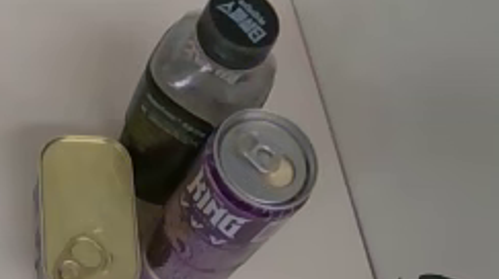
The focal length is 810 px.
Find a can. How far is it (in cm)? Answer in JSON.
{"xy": [251, 179], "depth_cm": 38.8}
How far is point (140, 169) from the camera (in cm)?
49.7
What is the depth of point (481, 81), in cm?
45.6
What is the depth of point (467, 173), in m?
0.475
